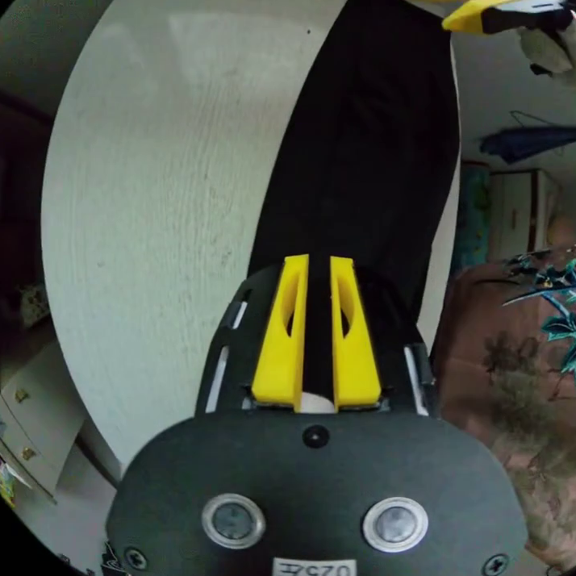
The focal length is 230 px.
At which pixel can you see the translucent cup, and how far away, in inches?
not found
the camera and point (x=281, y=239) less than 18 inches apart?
yes
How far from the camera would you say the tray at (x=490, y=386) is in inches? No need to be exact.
not in frame
